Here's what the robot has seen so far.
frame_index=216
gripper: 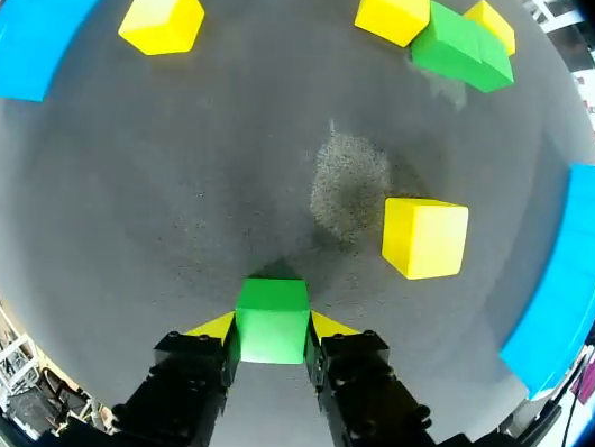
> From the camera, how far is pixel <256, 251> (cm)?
By my estimate, pixel <256, 251> is 10.8 cm from the camera.
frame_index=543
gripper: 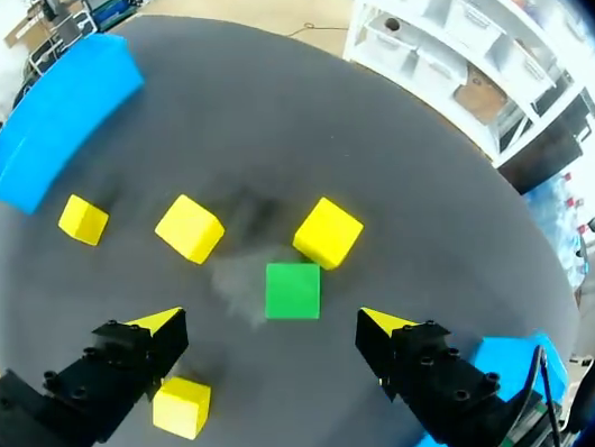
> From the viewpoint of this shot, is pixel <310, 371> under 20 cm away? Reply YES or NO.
YES
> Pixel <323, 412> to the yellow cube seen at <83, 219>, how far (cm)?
The distance separating pixel <323, 412> and the yellow cube seen at <83, 219> is roughly 22.6 cm.
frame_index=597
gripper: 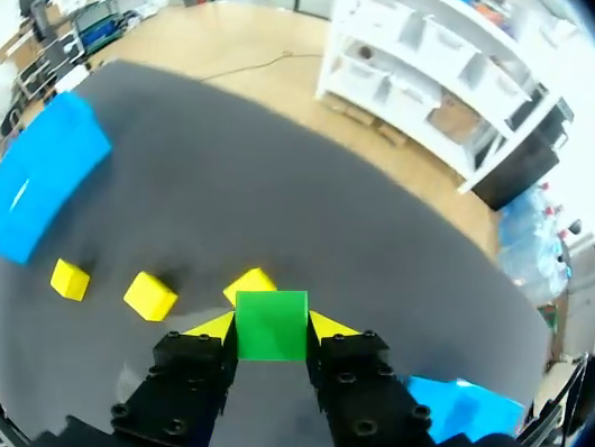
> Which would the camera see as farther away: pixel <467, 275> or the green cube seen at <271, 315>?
Given pixel <467, 275> and the green cube seen at <271, 315>, the farther one from the lens is pixel <467, 275>.
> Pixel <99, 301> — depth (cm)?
In this image, the depth of pixel <99, 301> is roughly 16.8 cm.
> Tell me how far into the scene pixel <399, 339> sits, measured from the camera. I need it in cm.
In camera coordinates, pixel <399, 339> has a depth of 19.4 cm.
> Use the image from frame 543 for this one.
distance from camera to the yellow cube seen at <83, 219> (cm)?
The distance from the camera to the yellow cube seen at <83, 219> is 12.7 cm.
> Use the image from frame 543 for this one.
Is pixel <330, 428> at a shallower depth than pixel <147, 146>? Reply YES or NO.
YES
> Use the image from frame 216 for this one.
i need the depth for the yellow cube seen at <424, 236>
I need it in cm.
The image puts the yellow cube seen at <424, 236> at a depth of 7.8 cm.
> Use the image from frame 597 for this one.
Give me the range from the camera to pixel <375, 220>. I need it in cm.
The distance between the camera and pixel <375, 220> comes out to 23.9 cm.
